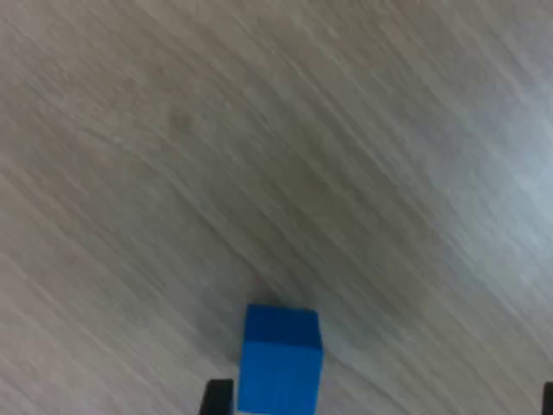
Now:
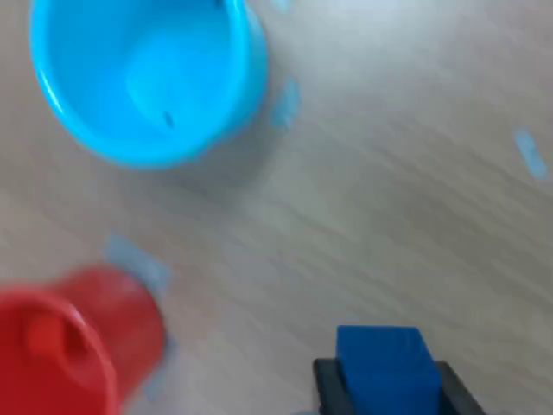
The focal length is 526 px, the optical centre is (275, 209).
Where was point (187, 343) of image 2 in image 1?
out of view
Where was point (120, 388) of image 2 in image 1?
out of view
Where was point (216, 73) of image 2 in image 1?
out of view
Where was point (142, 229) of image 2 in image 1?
out of view
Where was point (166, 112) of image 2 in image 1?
out of view
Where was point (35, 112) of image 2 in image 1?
out of view
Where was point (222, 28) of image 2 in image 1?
out of view
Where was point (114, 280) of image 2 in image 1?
out of view
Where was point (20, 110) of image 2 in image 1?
out of view
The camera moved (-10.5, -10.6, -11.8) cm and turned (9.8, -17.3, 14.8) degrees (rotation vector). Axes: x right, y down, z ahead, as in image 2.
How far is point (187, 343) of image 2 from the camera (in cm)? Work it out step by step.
Match in image 1: out of view, so can't triangulate
Depth by eye ≈ 32.7 cm
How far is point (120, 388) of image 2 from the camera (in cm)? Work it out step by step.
Match in image 1: out of view, so can't triangulate
Depth by eye ≈ 26.8 cm
